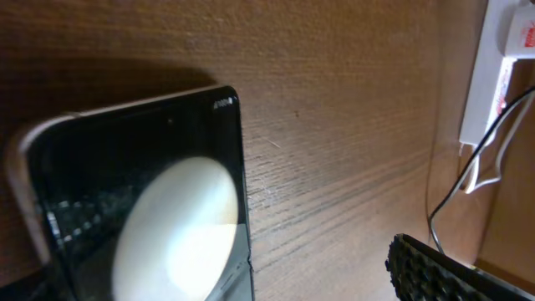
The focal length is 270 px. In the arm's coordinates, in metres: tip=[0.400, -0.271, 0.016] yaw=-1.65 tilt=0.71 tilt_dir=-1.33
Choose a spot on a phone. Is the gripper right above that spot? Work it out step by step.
Phone: at (86, 160)
Where the gripper would land: (216, 210)
Gap right in the image ≈ -0.047 m
Gap up in the image ≈ 0.038 m
Image right, in the arm's axes = (cos(yaw), sin(yaw)) = (cos(-1.65), sin(-1.65)) = (-0.079, -0.997)
Image up, in the arm's axes = (-sin(yaw), cos(yaw)) = (0.997, -0.079)
Move = gap right × image right + gap up × image up = -0.047 × (-0.079, -0.997) + 0.038 × (0.997, -0.079) = (0.042, 0.044) m
New position = tip + move = (0.400, -0.271) + (0.042, 0.044) = (0.442, -0.227) m
Length of the move = √(0.042² + 0.044²) = 0.061 m
Lined up (within 0.02 m)? 0.061 ≥ 0.02, so no
